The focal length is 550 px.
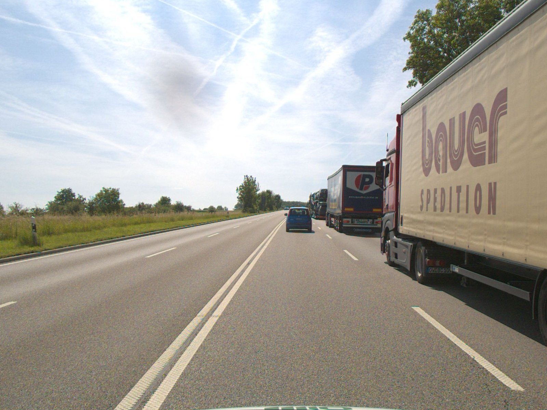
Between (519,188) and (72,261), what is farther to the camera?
(72,261)

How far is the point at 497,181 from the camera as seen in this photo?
7.57 metres

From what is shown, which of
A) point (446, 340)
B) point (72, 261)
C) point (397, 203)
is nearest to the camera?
point (446, 340)

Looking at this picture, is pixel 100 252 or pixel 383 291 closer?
pixel 383 291

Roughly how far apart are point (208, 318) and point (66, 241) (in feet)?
49.6

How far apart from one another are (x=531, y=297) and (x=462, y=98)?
3.63 metres

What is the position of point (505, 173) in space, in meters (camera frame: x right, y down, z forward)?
(3.06, -0.40, 7.26)

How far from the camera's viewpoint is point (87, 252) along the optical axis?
18580 millimetres

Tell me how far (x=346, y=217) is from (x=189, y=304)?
86.8 feet

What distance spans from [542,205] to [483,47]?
2.90 m

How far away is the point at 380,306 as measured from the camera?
8777 mm

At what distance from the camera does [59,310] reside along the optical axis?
834 cm

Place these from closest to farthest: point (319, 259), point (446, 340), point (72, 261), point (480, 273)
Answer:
point (446, 340) → point (480, 273) → point (72, 261) → point (319, 259)

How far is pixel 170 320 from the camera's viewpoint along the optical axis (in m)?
7.55

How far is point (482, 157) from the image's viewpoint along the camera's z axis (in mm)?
8107

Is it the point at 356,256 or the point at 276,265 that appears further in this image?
the point at 356,256

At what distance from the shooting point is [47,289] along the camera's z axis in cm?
1030

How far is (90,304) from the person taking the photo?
8761mm

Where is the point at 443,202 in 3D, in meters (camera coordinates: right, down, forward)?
(3.11, -0.04, 10.03)

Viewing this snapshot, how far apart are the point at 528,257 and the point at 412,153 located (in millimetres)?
6283

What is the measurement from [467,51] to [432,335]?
4.60 m

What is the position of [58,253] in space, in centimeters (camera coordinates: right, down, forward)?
(-705, 152, 1824)

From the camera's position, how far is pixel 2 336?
6.64 meters
